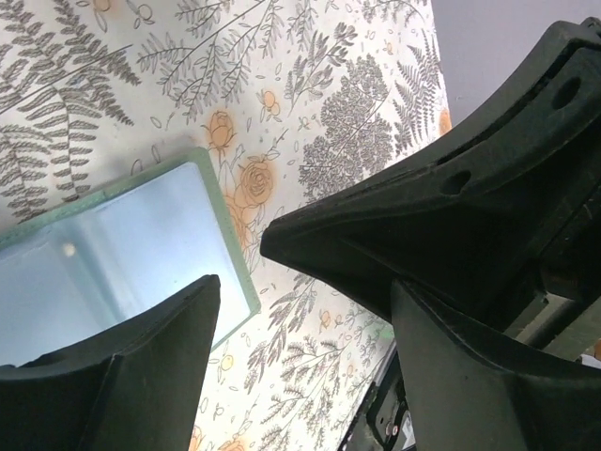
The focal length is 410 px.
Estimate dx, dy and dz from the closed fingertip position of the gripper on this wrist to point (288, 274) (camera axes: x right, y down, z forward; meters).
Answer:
(-0.010, 0.014, 0.128)

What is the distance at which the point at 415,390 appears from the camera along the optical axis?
111 millimetres

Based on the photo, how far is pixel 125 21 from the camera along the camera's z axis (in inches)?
7.00

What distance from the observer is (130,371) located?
0.076 meters

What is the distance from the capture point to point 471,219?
12.1 cm

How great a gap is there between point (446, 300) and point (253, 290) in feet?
0.471

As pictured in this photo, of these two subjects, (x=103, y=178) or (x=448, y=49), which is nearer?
(x=103, y=178)

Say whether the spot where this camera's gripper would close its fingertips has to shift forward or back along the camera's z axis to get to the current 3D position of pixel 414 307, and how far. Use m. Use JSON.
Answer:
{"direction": "back", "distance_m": 0.037}

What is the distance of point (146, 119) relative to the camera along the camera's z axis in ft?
0.619

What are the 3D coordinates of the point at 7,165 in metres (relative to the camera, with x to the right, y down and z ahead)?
(-0.106, -0.022, 0.148)

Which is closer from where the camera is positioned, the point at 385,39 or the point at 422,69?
the point at 385,39

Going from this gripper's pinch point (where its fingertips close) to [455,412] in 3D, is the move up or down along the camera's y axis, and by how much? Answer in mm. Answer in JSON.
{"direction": "down", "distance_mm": 18}

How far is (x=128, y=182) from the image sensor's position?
184mm

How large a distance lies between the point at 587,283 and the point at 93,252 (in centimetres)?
17.9

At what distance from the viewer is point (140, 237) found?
190 millimetres

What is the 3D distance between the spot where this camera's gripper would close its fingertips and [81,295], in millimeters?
97

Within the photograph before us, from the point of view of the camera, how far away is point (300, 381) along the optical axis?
0.296 m

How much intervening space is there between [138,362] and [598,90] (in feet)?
0.358

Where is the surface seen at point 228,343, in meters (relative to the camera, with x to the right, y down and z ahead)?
(-0.042, 0.069, 0.238)

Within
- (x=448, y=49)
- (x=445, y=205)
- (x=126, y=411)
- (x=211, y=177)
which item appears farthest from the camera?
(x=448, y=49)

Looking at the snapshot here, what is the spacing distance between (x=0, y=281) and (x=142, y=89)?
9.8cm

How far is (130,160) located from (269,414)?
188mm

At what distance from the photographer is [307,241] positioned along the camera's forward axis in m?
0.148

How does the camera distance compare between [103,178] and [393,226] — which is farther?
[103,178]

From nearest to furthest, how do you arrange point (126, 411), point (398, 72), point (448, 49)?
point (126, 411)
point (398, 72)
point (448, 49)

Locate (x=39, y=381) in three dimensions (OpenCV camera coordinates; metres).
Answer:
(-0.033, 0.020, 0.051)
